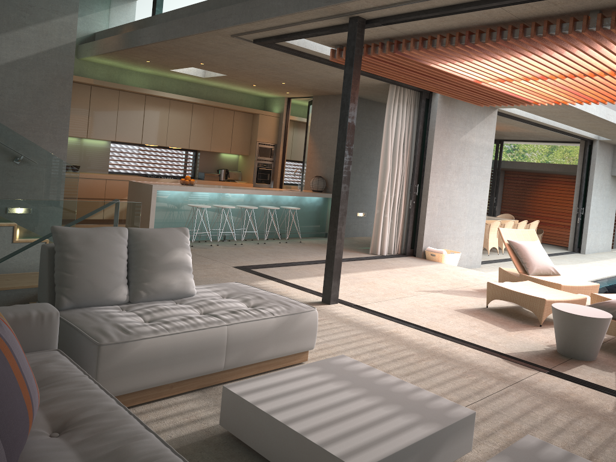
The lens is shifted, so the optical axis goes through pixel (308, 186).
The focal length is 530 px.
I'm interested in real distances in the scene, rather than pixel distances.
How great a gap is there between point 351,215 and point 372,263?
2.99m

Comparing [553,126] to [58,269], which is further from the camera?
[553,126]

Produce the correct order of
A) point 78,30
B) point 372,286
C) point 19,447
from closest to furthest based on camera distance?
1. point 19,447
2. point 372,286
3. point 78,30

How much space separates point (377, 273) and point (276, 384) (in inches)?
195

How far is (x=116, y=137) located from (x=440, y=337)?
740 centimetres

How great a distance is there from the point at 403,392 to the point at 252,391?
80cm

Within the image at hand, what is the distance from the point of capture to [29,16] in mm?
6673

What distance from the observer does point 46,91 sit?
6887mm

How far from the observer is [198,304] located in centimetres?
355

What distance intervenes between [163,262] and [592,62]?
4.83m

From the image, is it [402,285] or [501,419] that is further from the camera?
[402,285]

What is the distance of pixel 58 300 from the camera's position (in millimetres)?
3144

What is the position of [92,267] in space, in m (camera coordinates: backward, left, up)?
(-3.26, 1.32, -0.50)

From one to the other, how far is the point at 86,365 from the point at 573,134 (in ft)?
47.0

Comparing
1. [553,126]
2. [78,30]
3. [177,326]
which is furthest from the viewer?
[553,126]

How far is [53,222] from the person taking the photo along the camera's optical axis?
3788 mm

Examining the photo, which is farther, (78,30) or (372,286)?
(78,30)

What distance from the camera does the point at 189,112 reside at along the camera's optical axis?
10.9m

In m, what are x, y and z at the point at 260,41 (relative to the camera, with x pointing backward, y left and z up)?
(-6.72, 0.60, 1.83)

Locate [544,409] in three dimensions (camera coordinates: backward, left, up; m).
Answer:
(-3.35, -1.49, -1.41)

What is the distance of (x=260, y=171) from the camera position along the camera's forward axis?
1209 centimetres

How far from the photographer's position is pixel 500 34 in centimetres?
511

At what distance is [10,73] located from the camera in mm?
6583
